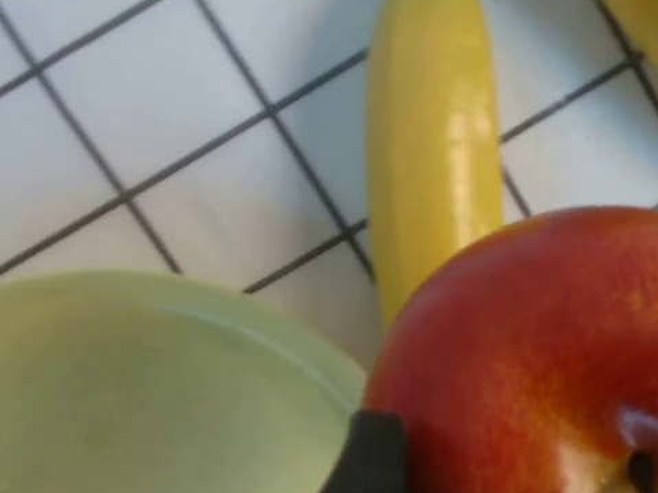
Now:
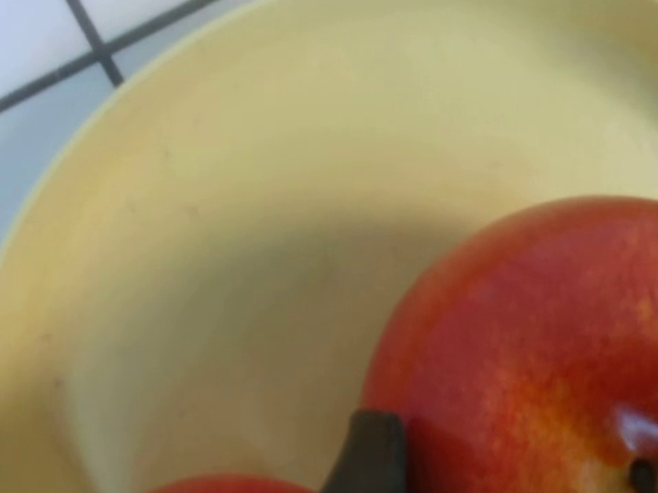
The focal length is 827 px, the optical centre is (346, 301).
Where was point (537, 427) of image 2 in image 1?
moved
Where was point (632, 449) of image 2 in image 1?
moved
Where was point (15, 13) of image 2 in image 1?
out of view
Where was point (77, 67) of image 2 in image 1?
out of view
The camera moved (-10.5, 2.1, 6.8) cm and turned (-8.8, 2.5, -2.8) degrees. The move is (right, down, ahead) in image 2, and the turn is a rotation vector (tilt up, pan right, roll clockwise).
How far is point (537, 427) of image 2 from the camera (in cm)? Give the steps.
Match in image 1: it moved, so can't triangulate
Estimated depth: about 10.1 cm
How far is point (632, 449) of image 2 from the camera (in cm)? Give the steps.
Match in image 1: it moved, so can't triangulate
Estimated depth: about 10.2 cm
